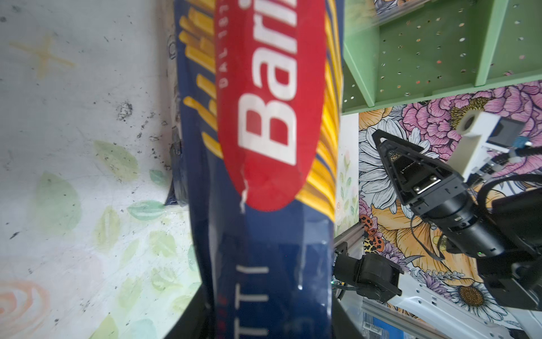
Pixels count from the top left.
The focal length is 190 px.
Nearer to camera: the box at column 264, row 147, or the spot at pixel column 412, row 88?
It's the box at column 264, row 147.

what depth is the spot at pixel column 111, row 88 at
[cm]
It's 17.8 cm away.

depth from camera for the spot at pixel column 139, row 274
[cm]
Around 19.4 cm.

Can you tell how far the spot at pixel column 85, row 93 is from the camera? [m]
0.165 m.

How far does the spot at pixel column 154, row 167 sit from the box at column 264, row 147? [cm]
The distance is about 19.6 cm.

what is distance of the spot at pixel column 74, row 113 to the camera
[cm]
Roughly 16.0 cm.

